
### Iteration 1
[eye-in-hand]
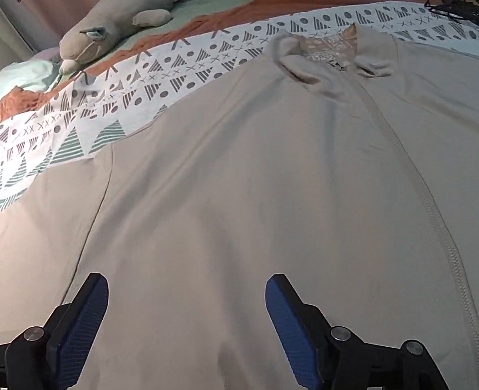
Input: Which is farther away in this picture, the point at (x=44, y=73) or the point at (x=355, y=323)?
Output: the point at (x=44, y=73)
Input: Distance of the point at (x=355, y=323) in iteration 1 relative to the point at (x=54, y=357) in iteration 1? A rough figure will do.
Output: about 0.15 meters

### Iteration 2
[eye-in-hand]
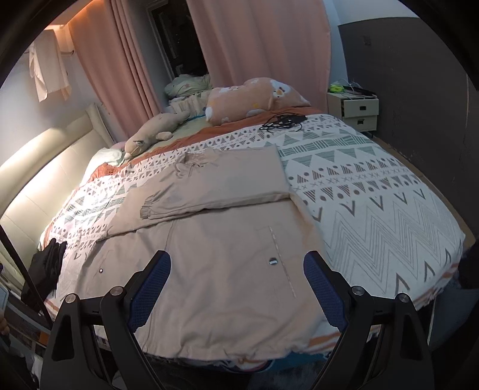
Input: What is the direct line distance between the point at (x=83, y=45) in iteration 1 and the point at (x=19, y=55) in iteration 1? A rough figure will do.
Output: about 0.78 meters
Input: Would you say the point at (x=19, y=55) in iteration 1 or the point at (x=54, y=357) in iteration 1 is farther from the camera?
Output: the point at (x=19, y=55) in iteration 1

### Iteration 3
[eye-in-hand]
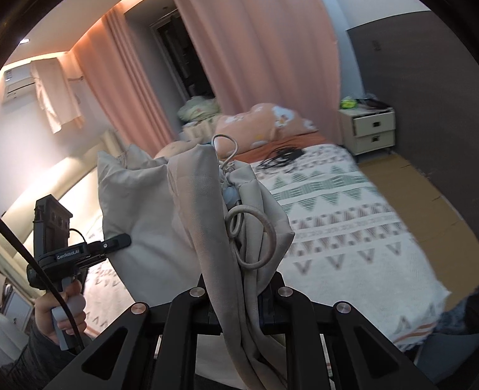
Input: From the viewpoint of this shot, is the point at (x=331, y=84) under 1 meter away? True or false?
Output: false
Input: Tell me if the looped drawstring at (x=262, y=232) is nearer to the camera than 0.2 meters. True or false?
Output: true
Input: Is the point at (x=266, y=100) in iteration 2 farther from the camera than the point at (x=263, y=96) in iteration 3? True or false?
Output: false

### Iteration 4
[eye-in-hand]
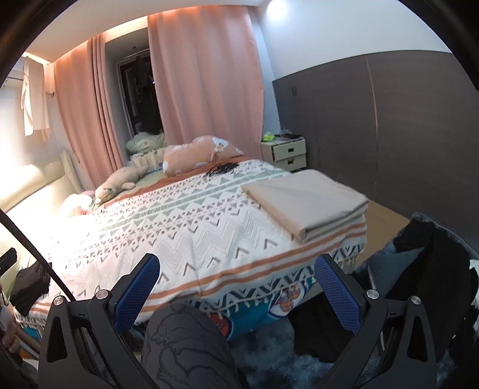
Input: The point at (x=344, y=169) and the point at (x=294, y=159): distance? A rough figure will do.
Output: about 0.62 meters
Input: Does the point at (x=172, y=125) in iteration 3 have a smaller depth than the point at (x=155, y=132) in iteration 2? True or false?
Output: false

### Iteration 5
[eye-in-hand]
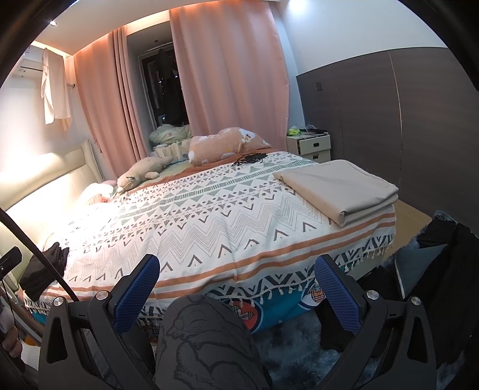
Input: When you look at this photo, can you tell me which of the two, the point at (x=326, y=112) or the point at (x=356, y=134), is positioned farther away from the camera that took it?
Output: the point at (x=326, y=112)
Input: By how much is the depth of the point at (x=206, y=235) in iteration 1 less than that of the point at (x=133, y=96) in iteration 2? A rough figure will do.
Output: 1.20 meters
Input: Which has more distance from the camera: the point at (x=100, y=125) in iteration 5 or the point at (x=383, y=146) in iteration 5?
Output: the point at (x=100, y=125) in iteration 5
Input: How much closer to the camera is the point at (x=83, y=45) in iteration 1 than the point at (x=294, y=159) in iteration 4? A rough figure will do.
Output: 1.31 meters
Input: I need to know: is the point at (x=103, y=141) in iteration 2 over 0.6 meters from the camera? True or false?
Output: true
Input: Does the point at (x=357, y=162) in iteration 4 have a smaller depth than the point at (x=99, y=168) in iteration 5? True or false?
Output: true
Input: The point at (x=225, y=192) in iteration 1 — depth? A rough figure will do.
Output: about 0.24 meters
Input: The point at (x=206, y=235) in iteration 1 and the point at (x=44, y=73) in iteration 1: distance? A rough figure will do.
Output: about 0.89 meters
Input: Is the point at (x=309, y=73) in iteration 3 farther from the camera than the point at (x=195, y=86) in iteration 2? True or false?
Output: false
